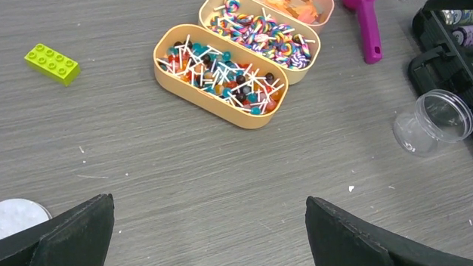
[INFO] real length of the lime-green studded building brick: 2.7 inches
[INFO] the magenta plastic scoop distance to camera: 22.3 inches
[INFO] the lime-green studded building brick grip opening: 1.4 inches
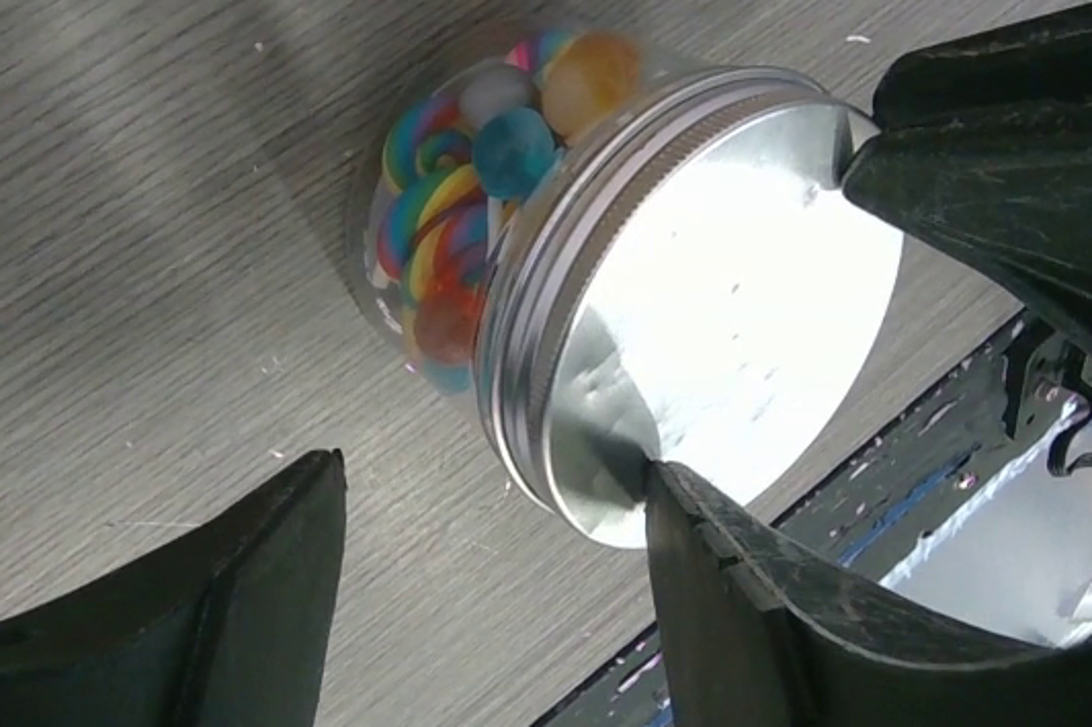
[INFO] real length of the jar: 4.0 inches
[INFO] the jar distance to camera: 4.8 inches
[INFO] the jar grip opening: 2.7 inches
